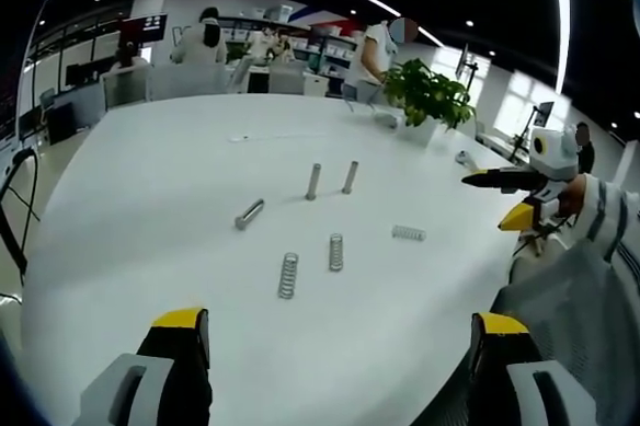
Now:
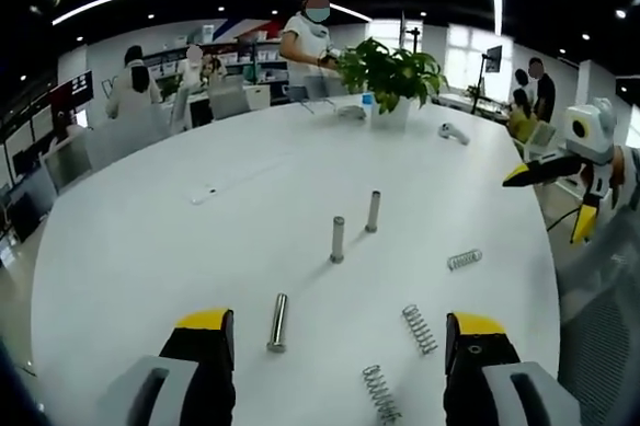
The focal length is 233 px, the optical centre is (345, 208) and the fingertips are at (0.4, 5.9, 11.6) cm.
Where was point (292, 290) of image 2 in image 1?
[269, 201]
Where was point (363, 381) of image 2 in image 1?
[282, 263]
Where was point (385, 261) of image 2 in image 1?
[344, 211]
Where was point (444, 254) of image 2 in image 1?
[393, 222]
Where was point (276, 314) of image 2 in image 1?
[252, 207]
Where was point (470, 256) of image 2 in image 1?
[416, 234]
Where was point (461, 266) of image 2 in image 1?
[404, 237]
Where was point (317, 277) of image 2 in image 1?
[291, 202]
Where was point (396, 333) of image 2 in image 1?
[321, 249]
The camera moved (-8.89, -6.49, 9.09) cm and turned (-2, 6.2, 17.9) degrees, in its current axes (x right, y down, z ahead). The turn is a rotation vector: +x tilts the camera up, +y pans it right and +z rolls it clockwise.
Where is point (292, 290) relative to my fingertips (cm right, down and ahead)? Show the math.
In image 1: (269, 201)
Lens distortion: small
Without the rotation = (269, 201) rotated by (2, -6.2, -17.9) degrees = (241, 221)
Shift in y = 221 - 290 = -69 px
Pixels from centre = 221 - 208 = 13 px
Depth = (focal length × move down - pixels from centre × move ahead) / shift = (233 × (-6.49) - 13 × 9.09) / (-69) = (-1512.17 - 118.17) / (-69) = -1630.34 / (-69) = 23.6 cm
Right of the camera ≈ -5.8 cm
Down from the camera ≈ 8.9 cm
From the fingertips = (right, down, depth) - fingertips = (-5.8, 8.9, 23.6) - (0.4, 5.9, 11.6) = (-6.2, 3.0, 12.0) cm
If I closed now, would that point be between the fingertips? no
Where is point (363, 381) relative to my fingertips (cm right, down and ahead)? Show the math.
In image 1: (282, 263)
Lens distortion: too large to triangulate
Estimated depth ≈ 15.3 cm
Right of the camera ≈ 1.5 cm
Down from the camera ≈ 14.3 cm
From the fingertips = (right, down, depth) - fingertips = (1.5, 14.3, 15.3) - (0.4, 5.9, 11.6) = (1.1, 8.4, 3.7) cm
If I closed now, would that point be between the fingertips? no
